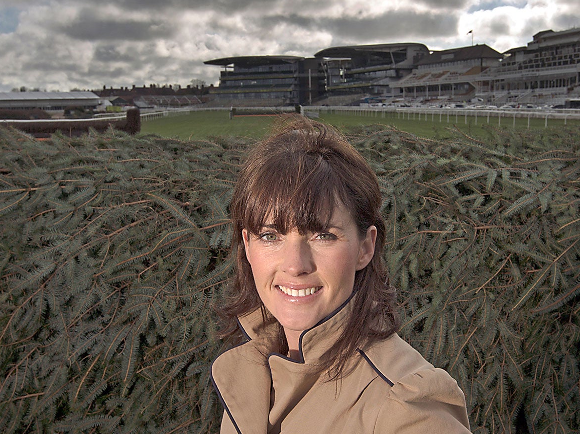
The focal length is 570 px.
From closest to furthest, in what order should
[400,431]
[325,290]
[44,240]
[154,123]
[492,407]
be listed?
[400,431]
[325,290]
[492,407]
[44,240]
[154,123]

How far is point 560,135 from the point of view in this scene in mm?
3910

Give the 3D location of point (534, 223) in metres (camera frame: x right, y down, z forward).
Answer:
(1.21, 0.03, 2.75)

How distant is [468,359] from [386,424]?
1570mm

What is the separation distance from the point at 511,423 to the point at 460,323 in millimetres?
537

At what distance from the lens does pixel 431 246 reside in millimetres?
2746

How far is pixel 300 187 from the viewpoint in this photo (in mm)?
1406

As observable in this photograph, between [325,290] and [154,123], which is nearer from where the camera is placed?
[325,290]

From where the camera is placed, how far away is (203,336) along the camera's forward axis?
2674mm

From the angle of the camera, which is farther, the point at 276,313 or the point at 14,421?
the point at 14,421

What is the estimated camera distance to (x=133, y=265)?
9.44 ft

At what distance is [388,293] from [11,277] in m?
2.19

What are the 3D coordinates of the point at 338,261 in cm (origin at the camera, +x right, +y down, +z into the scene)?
(12, 11, 141)

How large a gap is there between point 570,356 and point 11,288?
2.75 m

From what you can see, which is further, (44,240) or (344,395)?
(44,240)

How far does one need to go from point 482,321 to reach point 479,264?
0.29m

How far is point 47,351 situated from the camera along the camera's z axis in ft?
9.33

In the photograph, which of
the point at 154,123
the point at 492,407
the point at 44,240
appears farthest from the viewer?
the point at 154,123

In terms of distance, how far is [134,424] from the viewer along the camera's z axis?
2.68 m

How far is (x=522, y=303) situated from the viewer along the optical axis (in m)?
2.62

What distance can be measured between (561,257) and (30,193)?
276cm

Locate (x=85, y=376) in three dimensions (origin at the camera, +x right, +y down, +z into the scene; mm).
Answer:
(-957, 755, 2700)

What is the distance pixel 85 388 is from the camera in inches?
109
